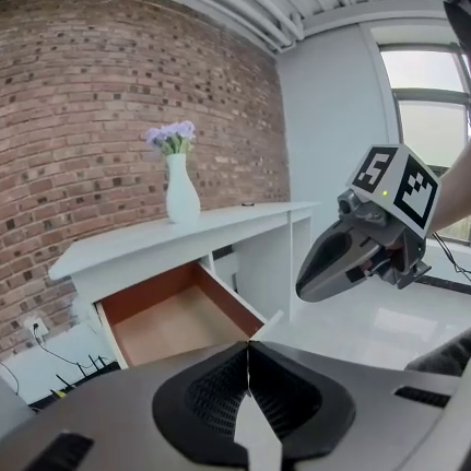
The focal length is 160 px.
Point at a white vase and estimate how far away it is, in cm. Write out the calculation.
Location: (181, 197)
Endpoints: (167, 189), (195, 189)
Size in the image = 195 − 167 = 28 px
Real size ≈ 8.4 cm
Depth = focal length × real size / size in the image = 160 × 8.4 / 28 = 48.0 cm
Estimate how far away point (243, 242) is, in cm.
110.9
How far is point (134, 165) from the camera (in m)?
0.699
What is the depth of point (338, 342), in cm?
82.8
